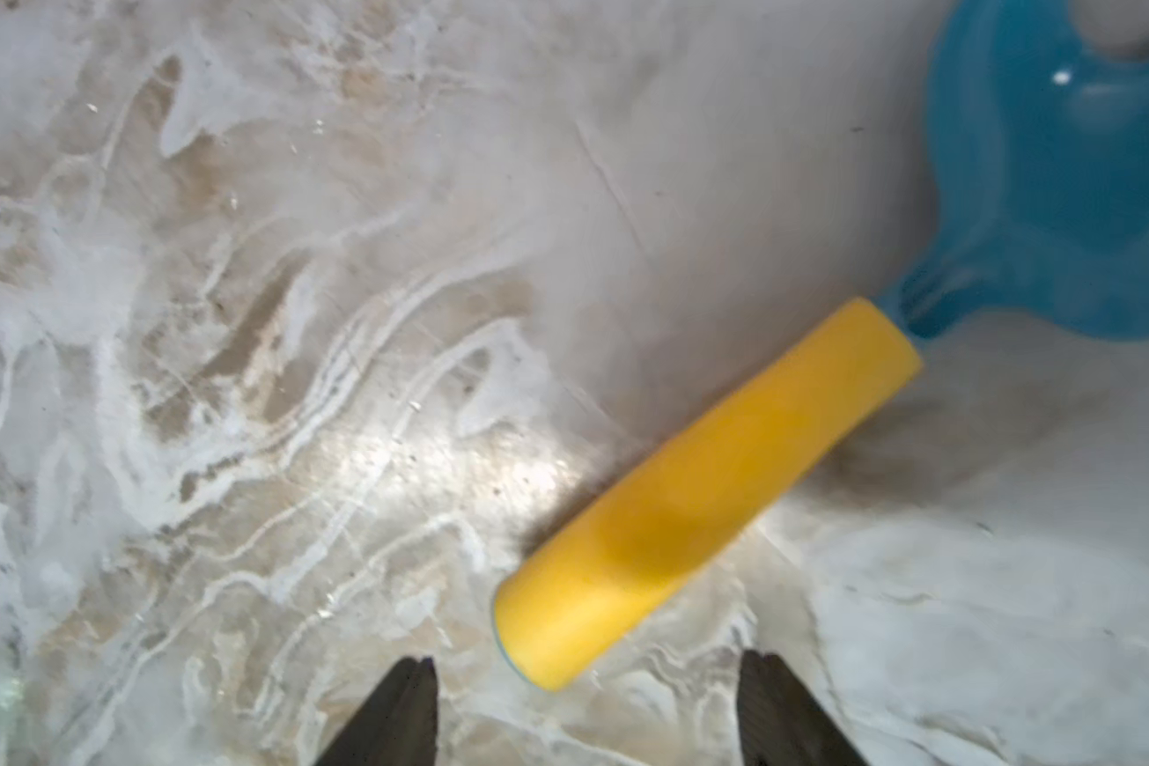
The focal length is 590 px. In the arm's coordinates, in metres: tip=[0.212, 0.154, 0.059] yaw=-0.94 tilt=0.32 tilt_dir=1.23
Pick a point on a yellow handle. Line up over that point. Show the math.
Yellow handle: pixel (612, 566)
Spot straight below the gripper: (619, 583)
Gap right in the picture ≈ -0.001 m
Gap up in the picture ≈ 0.003 m
Picture right, in the arm's axes = (cos(yaw), sin(yaw)) = (cos(-0.94), sin(-0.94)) = (0.590, -0.808)
Picture up, in the arm's axes = (-sin(yaw), cos(yaw)) = (0.808, 0.590)
Move = gap right × picture right + gap up × picture up = -0.001 × (0.590, -0.808) + 0.003 × (0.808, 0.590) = (0.002, 0.003) m
Goal = tip + move = (0.212, 0.154) + (0.002, 0.003) = (0.214, 0.157) m
Length of the move = √(0.002² + 0.003²) = 0.004 m
Lined up before the move (within 0.02 m)? 0.004 < 0.02, so yes
